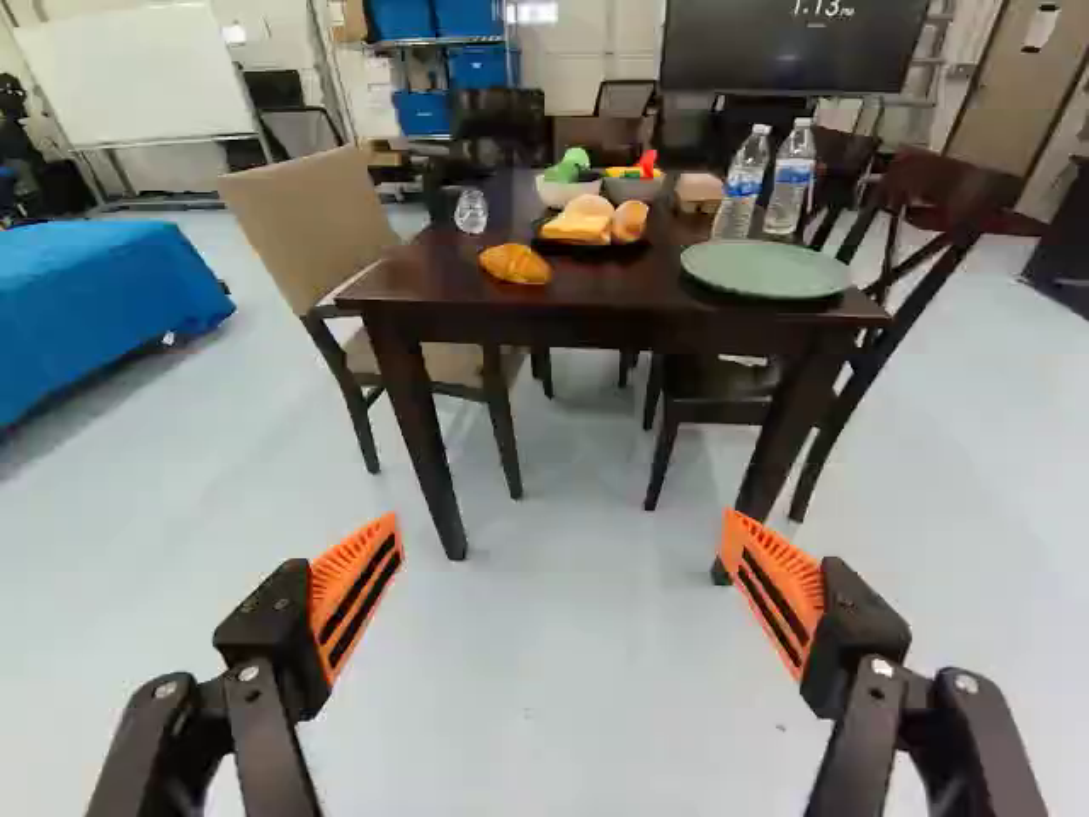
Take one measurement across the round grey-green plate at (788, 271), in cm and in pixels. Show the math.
Physical size ≈ 25.4 cm
Edge pixels: (682, 265), (850, 275)
Apparent size = √((850 - 682)² + (275 - 265)²) = 168 px
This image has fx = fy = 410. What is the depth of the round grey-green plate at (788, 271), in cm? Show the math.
Distance from the camera = focal length · physical size / apparent size = 410 · 25.4 / 168 = 62.0 cm
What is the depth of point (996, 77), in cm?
312.5
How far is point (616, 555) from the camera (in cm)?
108.1
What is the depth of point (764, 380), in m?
0.962
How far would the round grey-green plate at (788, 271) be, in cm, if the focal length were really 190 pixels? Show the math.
Distance from the camera = focal length · physical size / apparent size = 190 · 25.4 / 168 = 28.7 cm
